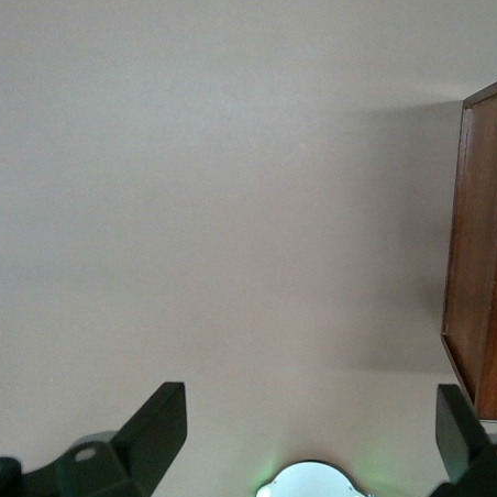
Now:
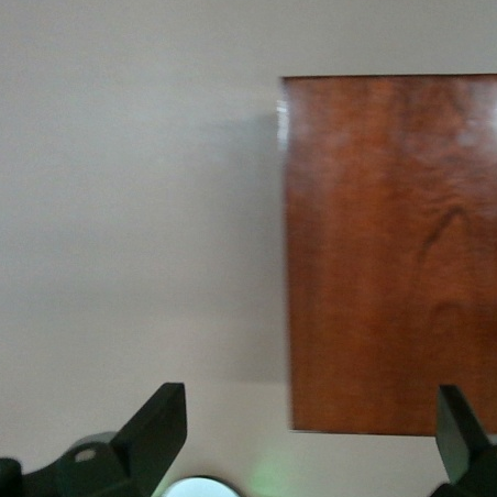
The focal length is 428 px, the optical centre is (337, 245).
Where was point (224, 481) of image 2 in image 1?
[336, 465]
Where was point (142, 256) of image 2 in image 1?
[274, 242]
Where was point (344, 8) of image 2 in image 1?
out of view
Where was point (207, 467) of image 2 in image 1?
[318, 452]
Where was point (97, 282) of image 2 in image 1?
[225, 265]
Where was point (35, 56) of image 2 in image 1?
[183, 34]
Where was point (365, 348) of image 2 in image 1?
out of view
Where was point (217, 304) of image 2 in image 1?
[346, 292]
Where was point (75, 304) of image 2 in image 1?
[199, 286]
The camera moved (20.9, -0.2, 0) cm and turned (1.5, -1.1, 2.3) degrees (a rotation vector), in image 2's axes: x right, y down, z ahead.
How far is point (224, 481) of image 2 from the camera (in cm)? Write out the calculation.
Match in image 1: (336, 465)
Lens distortion: small
With the camera's turn undone = (336, 465) rotated by (-1.5, 1.1, -2.3) degrees = (353, 479)
Parallax in x = 353 - 224 = 129 px
Pixels from centre = 353 - 337 = 16 px
Depth = (focal length · move right - pixels from centre · move ahead) / parallax = (428 · 20.9 - 16 · 0) / 129 = (8945.2 - 0) / 129 = 8945.2 / 129 = 69.3 cm
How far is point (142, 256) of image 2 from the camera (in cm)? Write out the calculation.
Match in image 1: (274, 242)
Lens distortion: small
With the camera's turn undone = (274, 242) rotated by (-1.5, 1.1, -2.3) degrees = (283, 256)
Parallax in x = 283 - 142 = 141 px
Pixels from centre = 283 - 337 = -54 px
Depth = (focal length · move right - pixels from centre · move ahead) / parallax = (428 · 20.9 - (-54) · 0) / 141 = (8945.2 - 0) / 141 = 8945.2 / 141 = 63.4 cm
